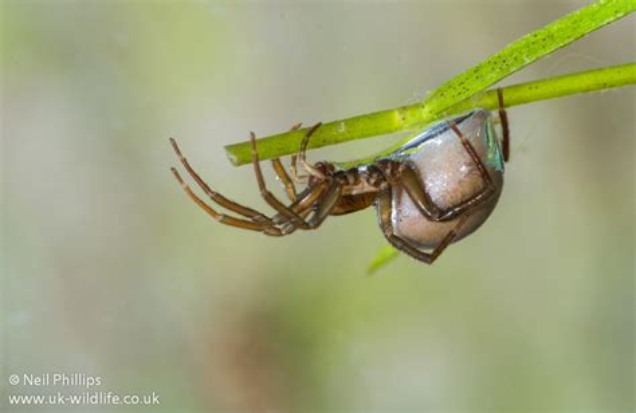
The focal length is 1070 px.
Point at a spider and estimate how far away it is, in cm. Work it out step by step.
Location: (391, 183)
Edges: (197, 204), (501, 174)
Size in pixels = sqrt((501 - 197)^2 + (204 - 174)^2) = 305 px
Real size ≈ 1.7 cm
Distance = focal length * real size / size in pixels = 1070 * 1.7 / 305 = 6.0 cm
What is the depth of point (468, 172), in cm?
5.8
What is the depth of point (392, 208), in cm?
6.2
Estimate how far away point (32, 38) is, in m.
0.08
